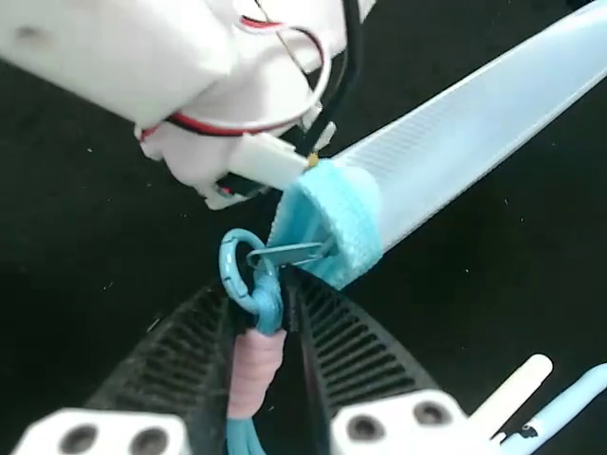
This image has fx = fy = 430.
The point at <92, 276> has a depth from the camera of 192 millimeters.
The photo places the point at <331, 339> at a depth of 100 millimeters.
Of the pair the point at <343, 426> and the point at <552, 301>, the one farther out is the point at <552, 301>.
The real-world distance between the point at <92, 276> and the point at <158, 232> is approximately 35 millimeters.
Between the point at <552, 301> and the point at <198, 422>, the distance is 236 millimeters.
